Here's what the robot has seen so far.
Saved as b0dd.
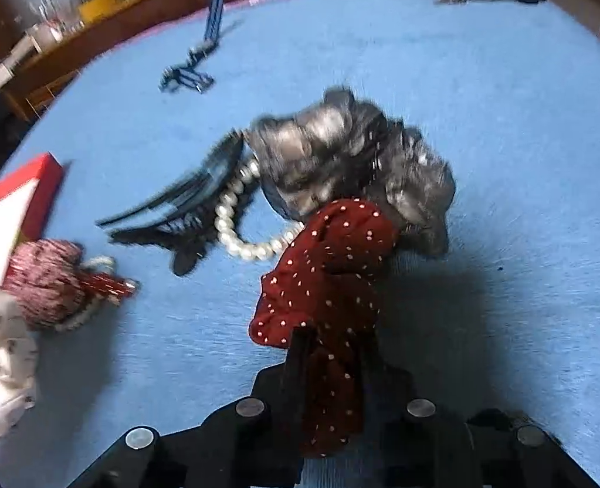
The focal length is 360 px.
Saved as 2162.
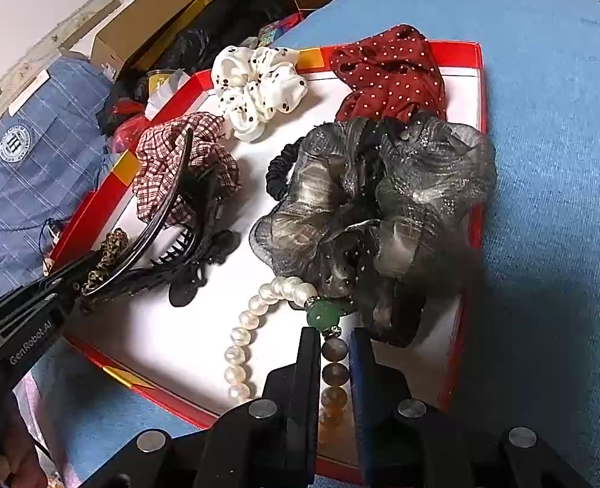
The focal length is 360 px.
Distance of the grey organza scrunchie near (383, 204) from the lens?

Approximately 11.2 centimetres.

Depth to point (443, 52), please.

I'd say 21.7 centimetres.

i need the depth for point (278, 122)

25.5 centimetres or so.

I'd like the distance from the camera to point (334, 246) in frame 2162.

The depth is 13.9 centimetres.

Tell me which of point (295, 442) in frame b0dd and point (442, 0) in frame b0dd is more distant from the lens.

point (442, 0) in frame b0dd

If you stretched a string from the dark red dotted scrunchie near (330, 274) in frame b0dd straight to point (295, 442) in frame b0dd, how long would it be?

Best guess: 7.1 centimetres.

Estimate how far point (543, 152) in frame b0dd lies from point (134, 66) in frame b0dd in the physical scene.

Best guess: 57.7 centimetres.

